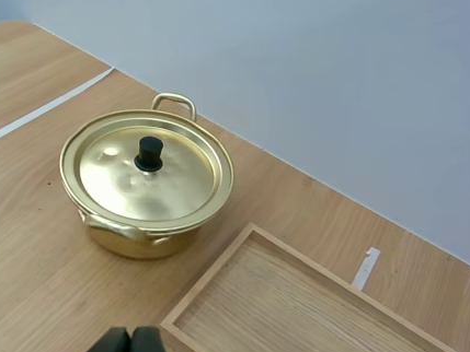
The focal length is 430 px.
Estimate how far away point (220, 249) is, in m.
0.462
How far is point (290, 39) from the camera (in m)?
0.469
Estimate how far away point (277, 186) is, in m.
0.539
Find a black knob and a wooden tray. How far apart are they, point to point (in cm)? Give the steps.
Black knob: at (149, 151), depth ≈ 39.4 cm
Wooden tray: at (321, 348), depth ≈ 39.5 cm
Gap in the image plane ≈ 24.3 cm
Depth gap = 39.5 − 39.4 = 0.1 cm
Distance = √(gap in the image plane² + depth gap²) = √(24.3² + 0.1²) = 24.3 cm
